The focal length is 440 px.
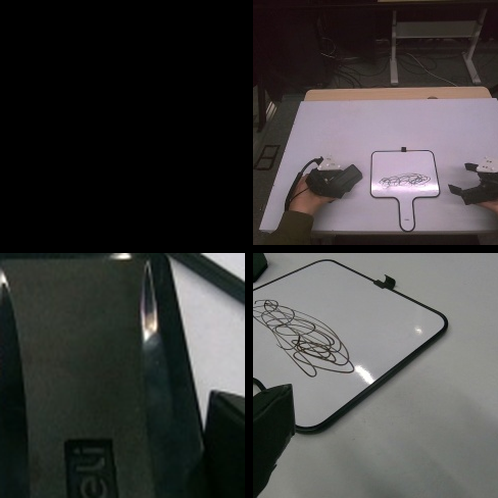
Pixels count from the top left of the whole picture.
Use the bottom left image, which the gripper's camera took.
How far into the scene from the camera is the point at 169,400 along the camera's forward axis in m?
0.09

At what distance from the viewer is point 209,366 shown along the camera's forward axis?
138 mm

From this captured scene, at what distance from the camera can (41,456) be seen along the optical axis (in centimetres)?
7.7

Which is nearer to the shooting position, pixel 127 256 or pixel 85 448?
pixel 85 448

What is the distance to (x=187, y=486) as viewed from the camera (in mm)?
82

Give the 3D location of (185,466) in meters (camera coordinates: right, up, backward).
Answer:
(0.011, -0.017, -0.083)

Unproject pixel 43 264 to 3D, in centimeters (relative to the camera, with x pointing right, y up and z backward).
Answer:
(-1.8, 2.5, -9.5)

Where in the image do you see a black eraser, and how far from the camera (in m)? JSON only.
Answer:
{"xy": [83, 454], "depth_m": 0.079}

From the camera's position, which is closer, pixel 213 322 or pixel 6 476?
pixel 6 476

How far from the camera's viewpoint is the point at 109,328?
9.1 cm

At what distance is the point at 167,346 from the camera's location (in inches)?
3.68

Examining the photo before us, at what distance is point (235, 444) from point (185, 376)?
0.055ft

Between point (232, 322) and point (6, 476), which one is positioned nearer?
point (6, 476)

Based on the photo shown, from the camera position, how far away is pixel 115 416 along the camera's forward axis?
8.4 centimetres

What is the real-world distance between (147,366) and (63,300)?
22mm

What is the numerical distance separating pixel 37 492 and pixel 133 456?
0.02 meters

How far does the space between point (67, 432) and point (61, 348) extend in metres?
0.02

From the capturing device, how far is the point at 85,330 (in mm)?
90
